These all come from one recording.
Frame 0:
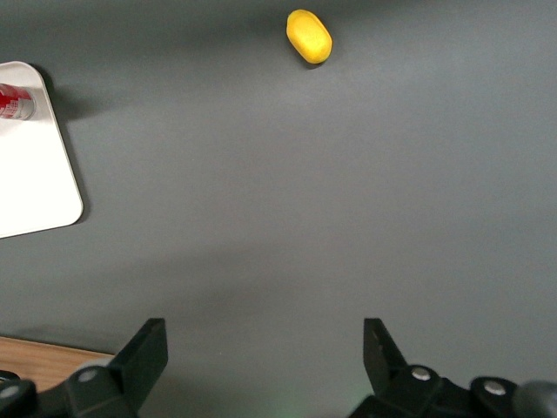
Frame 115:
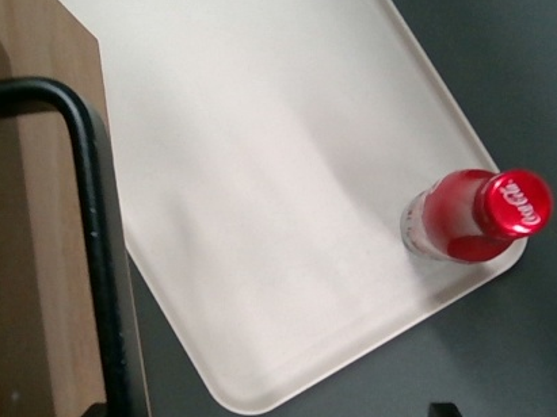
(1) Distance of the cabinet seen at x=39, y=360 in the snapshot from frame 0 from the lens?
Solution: 58.1 cm.
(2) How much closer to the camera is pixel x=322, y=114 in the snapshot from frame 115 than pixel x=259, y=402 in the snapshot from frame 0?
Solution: 25.6 cm.
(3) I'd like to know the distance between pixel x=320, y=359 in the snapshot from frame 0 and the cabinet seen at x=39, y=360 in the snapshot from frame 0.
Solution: 50.6 cm.
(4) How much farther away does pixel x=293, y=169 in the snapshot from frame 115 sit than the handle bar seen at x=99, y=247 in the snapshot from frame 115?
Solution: 27.1 cm.
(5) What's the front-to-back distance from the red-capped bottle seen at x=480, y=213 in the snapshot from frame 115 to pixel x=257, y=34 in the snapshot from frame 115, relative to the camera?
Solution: 19.9 cm.
